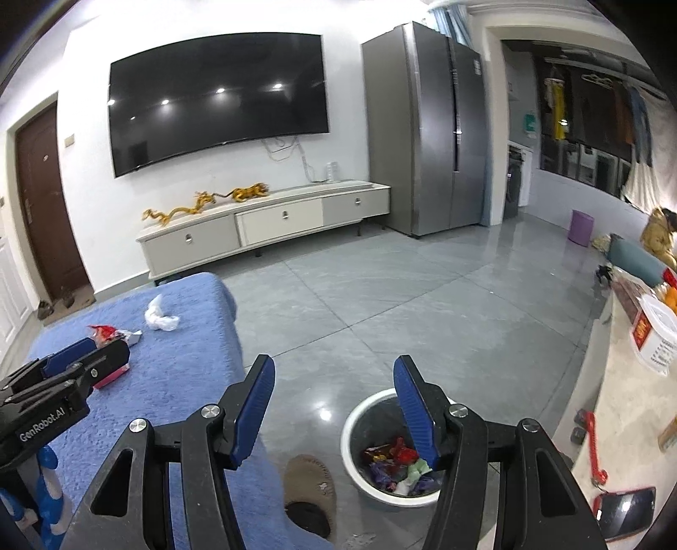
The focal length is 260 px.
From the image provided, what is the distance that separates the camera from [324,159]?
1.841 m

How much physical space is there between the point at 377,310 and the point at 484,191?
1.824 m

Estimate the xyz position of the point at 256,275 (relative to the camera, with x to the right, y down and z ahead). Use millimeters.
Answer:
(-472, -115, 1522)

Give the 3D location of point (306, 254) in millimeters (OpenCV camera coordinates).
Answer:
(-188, -268, 1740)

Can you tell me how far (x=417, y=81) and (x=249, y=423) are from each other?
6.436 feet

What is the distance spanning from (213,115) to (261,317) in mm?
1336

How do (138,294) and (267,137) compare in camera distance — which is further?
(267,137)

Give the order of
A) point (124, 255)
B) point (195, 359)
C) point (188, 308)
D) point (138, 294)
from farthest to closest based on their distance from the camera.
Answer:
point (124, 255)
point (138, 294)
point (188, 308)
point (195, 359)

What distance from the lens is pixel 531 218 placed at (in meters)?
2.591

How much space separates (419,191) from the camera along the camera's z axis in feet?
5.524

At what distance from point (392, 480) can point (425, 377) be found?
16.69 inches

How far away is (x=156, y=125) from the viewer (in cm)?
108.3

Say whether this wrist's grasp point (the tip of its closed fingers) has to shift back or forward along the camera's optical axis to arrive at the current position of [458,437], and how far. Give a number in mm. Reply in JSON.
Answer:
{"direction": "back", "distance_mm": 64}

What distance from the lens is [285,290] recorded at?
1356 mm

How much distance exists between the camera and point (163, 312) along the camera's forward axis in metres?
0.406

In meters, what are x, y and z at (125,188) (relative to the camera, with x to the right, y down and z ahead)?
(-1.387, -0.708, 1.198)

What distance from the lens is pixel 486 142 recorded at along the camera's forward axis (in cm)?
175.5

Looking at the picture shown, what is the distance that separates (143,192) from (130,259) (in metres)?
0.484

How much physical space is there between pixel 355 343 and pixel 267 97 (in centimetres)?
165.9

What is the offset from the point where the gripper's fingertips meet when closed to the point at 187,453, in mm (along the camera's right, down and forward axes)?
(-44, 10, -73)

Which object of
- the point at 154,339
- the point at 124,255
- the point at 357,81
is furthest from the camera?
the point at 357,81

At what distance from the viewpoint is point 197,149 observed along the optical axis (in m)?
1.316

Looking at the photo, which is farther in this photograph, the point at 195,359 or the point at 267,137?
the point at 267,137

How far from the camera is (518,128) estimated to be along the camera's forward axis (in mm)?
2246

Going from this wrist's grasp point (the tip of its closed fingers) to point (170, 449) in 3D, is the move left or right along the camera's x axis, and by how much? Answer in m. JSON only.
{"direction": "left", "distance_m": 0.055}

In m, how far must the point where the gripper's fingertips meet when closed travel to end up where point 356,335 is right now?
0.915

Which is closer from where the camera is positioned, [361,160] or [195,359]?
[195,359]
